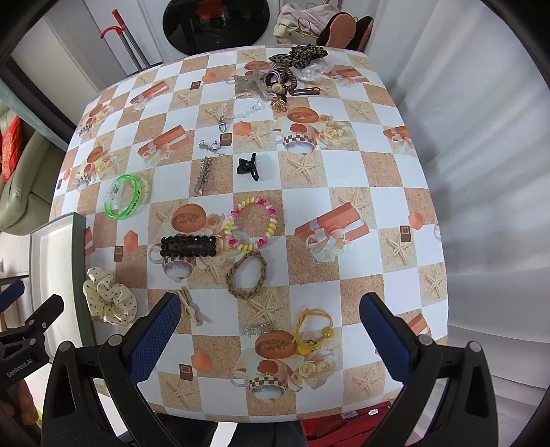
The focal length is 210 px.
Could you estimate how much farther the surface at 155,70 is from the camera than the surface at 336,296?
9.6 centimetres.
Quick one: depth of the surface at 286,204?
28.1 centimetres.
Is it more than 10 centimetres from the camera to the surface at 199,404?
Yes.
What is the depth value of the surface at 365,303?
9.7 centimetres.
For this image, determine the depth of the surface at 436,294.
24.4 centimetres.
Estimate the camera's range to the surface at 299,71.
32.1 centimetres.
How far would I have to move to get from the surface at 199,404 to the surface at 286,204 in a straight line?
31.8 centimetres.
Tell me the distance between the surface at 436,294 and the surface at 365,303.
26.3 centimetres.
